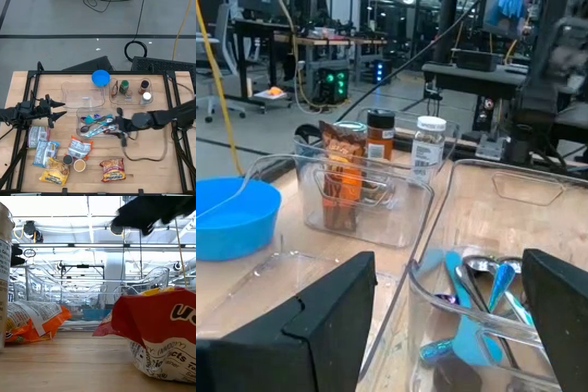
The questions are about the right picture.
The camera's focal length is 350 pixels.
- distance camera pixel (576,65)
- 31.2 centimetres
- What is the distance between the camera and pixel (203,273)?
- 33.5 centimetres
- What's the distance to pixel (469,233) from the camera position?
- 45.0 centimetres
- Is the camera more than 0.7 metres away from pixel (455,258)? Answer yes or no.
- No
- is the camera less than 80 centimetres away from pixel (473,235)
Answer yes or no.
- Yes
